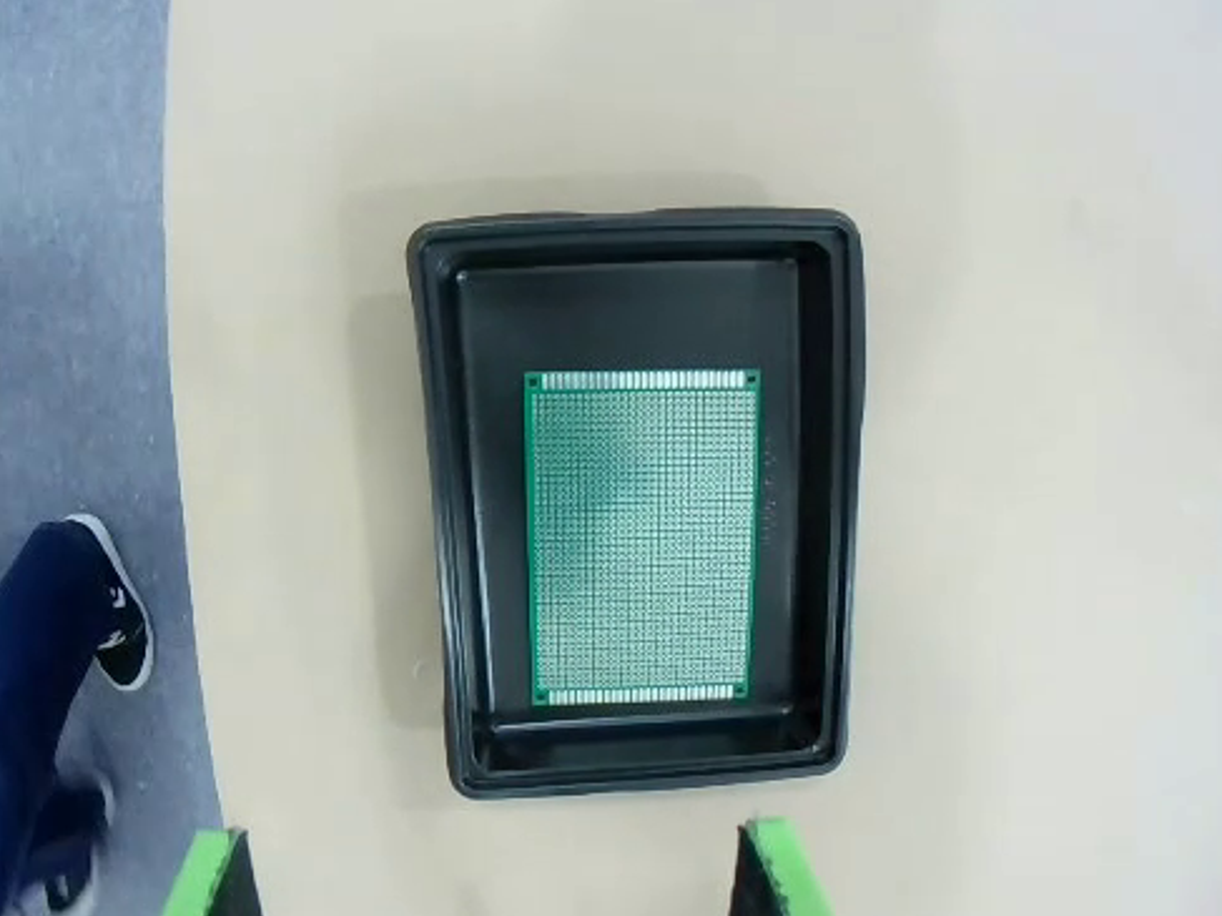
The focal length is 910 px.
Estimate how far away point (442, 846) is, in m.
0.351
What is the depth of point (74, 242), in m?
1.090
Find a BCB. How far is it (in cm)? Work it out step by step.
Pixel: (641, 533)
Edges: (642, 372), (642, 703)
Apparent span = 703 - 372 = 331 px
Physical span: about 11.9 cm
Distance = focal length * physical span / apparent span = 910 * 11.9 / 331 = 32.7 cm
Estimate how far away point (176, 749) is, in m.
1.328
